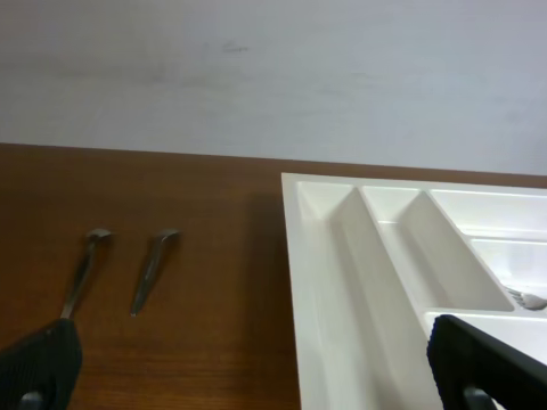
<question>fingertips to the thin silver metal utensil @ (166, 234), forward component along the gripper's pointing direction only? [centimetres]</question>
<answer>29.2 cm ahead.</answer>
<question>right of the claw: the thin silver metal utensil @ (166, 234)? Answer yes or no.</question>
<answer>no</answer>
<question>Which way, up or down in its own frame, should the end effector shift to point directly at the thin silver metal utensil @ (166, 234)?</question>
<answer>Go down.</answer>
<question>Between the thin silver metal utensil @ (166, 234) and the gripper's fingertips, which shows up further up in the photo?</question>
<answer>The thin silver metal utensil @ (166, 234) is further up in the photo.</answer>
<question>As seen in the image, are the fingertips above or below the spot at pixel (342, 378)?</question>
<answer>The fingertips appear above the spot at pixel (342, 378) in the image.</answer>
